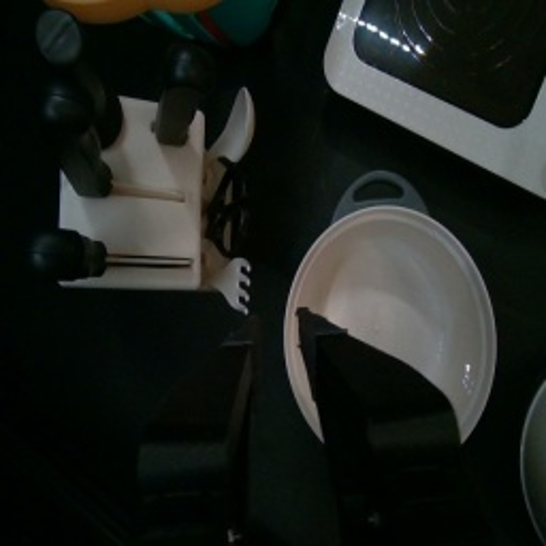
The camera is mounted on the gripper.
**Question:** Depth estimate for the white handled pot located at (395, 320), please.
**Answer:** 9.5 in

**Question:** Depth estimate for the point at (402, 293), please.
**Answer:** 9.4 in

**Question:** Depth estimate for the point at (404, 111), please.
**Answer:** 8.5 in

**Question:** Depth estimate for the point at (24, 75), please.
**Answer:** 13.3 in

**Question:** Depth estimate for the point at (500, 259), please.
**Answer:** 8.8 in

**Question:** Depth estimate for the point at (250, 71), please.
**Answer:** 10.7 in

